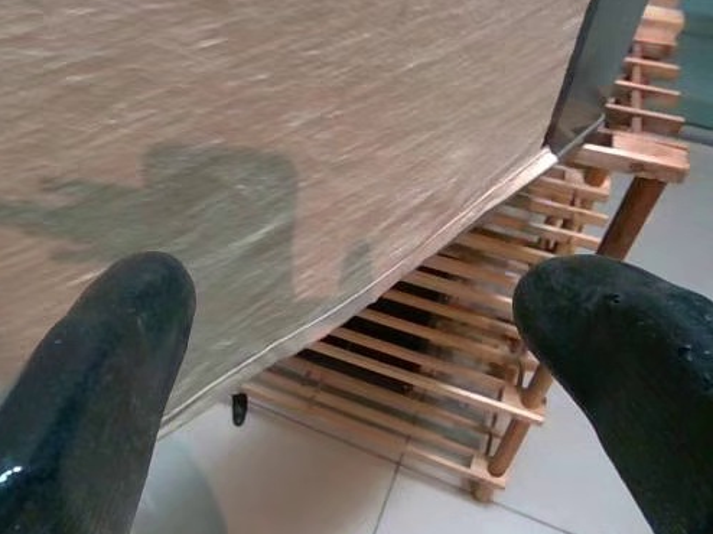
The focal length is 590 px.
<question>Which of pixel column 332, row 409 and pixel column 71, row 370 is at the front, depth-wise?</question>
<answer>pixel column 71, row 370</answer>
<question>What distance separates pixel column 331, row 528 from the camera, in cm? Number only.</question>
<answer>81.3</answer>
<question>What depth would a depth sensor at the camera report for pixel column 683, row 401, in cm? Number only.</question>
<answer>7.1</answer>
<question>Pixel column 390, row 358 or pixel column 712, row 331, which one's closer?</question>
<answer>pixel column 712, row 331</answer>
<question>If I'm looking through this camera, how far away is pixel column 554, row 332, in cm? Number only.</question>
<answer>9.6</answer>
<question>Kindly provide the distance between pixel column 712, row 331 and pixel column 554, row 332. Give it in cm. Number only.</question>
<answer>2.6</answer>
